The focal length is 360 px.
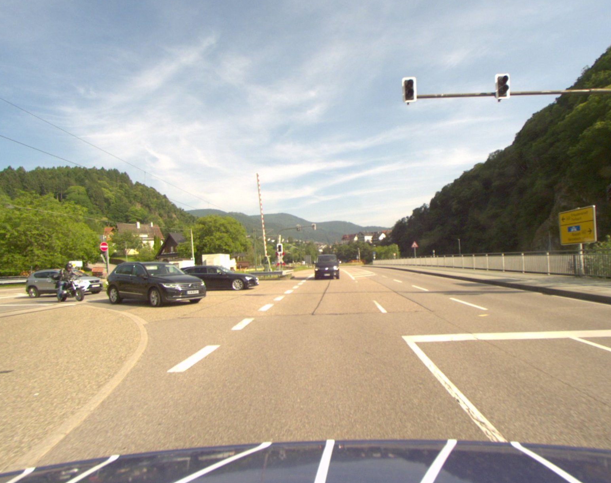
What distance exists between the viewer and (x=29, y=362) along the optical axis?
660 centimetres

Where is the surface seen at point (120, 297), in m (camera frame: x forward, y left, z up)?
(14.06, 6.94, -2.18)

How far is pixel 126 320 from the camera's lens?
10794 mm

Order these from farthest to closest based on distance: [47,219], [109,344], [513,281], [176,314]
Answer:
[47,219]
[513,281]
[176,314]
[109,344]

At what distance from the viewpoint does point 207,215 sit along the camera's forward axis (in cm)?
7752

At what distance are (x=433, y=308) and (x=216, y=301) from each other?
893 centimetres

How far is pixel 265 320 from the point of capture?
10032 mm

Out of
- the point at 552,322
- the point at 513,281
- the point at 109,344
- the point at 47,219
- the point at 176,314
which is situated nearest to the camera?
the point at 109,344

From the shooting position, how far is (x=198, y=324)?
9.88 meters

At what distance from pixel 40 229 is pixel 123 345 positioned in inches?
1900

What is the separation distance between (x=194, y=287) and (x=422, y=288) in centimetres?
1289

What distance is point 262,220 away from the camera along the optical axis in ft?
101

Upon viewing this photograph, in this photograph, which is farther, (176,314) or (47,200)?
(47,200)

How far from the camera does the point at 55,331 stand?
370 inches

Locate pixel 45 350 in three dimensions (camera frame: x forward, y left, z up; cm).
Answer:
(737, 508, -217)

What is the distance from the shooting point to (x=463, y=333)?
791 centimetres

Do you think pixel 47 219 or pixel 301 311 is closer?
pixel 301 311

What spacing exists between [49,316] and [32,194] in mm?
45167

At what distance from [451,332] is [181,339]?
6097 mm

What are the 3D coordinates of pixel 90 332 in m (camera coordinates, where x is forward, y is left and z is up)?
(9.20, 5.27, -2.27)

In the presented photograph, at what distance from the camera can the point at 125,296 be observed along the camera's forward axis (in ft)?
45.3

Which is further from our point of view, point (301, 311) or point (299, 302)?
point (299, 302)

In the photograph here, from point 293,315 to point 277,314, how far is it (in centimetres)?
57
